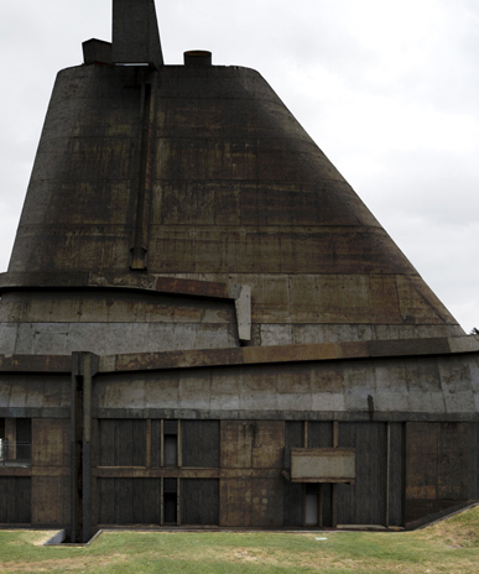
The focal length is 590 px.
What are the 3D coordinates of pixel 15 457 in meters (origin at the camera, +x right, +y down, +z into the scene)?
(-9.31, 7.07, 24.47)

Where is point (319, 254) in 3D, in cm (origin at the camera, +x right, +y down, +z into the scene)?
(356, -145, 2632)

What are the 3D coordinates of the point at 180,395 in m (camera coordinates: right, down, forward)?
(-2.43, 4.43, 24.12)

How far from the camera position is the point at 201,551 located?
18.8 meters

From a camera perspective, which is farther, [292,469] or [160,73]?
[160,73]

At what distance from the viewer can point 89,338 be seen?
25.1 meters

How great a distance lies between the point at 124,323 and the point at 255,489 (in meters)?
8.78

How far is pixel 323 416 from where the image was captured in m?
23.7

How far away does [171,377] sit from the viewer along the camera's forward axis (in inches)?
961

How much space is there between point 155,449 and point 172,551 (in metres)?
5.46

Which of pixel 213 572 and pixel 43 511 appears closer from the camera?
pixel 213 572

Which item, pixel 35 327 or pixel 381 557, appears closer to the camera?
pixel 381 557

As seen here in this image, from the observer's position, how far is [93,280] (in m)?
25.4

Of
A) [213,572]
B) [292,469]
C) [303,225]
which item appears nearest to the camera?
[213,572]

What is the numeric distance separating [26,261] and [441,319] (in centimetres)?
1850

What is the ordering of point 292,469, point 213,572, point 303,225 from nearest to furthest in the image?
point 213,572 < point 292,469 < point 303,225

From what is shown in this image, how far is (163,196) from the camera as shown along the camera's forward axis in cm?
2712

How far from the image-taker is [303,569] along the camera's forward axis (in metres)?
17.0

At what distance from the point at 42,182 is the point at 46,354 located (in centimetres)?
841

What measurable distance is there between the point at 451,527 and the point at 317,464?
5.24 m

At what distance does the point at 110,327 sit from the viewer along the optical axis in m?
25.3

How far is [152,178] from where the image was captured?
27.4 metres

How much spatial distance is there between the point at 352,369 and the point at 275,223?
729 cm
